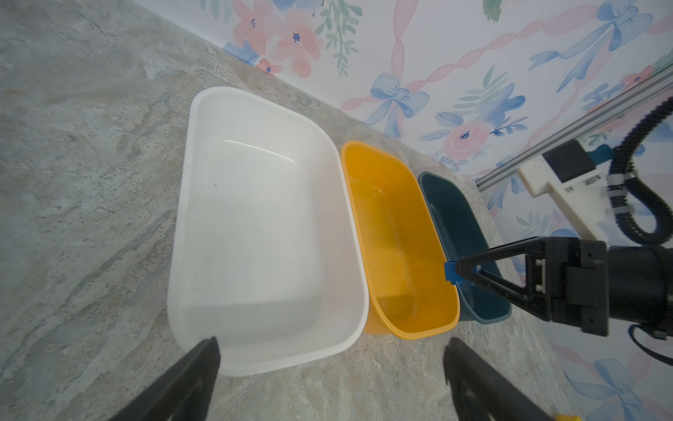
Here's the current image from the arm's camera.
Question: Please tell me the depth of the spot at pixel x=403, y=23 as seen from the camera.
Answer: Approximately 394 millimetres.

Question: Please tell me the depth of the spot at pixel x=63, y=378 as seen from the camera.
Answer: Approximately 147 millimetres.

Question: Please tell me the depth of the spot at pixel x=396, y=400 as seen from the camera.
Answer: Approximately 272 millimetres.

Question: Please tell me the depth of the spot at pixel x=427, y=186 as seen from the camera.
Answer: Approximately 462 millimetres.

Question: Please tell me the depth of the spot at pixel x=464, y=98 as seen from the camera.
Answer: Approximately 536 millimetres.

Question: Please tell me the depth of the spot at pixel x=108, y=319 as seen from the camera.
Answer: Approximately 169 millimetres.

